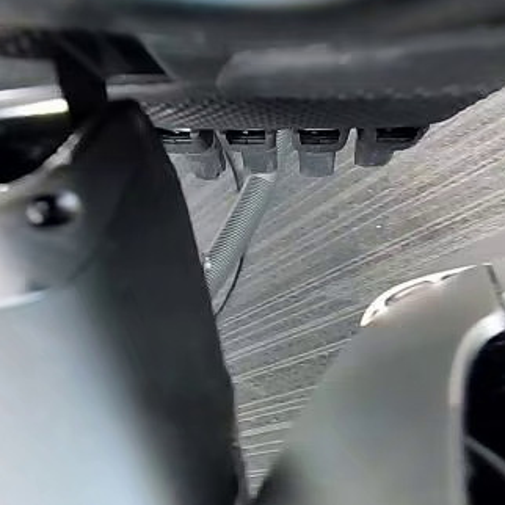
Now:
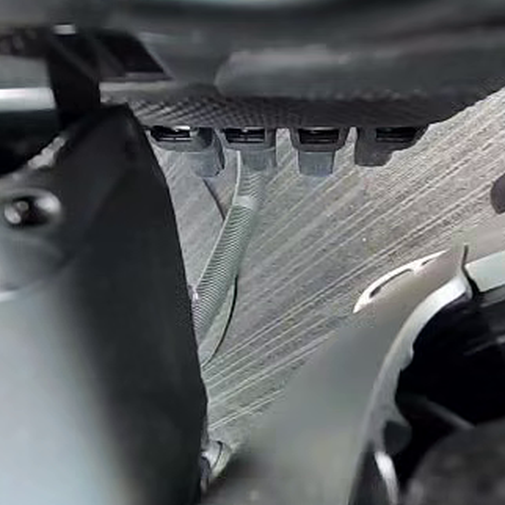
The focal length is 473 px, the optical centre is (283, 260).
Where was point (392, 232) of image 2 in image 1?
[408, 223]
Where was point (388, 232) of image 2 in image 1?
[404, 223]
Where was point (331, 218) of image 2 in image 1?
[348, 201]
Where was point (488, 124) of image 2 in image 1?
out of view
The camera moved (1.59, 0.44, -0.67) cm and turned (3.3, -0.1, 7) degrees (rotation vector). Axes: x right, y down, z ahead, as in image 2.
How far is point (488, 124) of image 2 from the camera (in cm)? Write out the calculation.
Same point in image 1: out of view, so can't triangulate
Estimated depth ≈ 57.3 cm
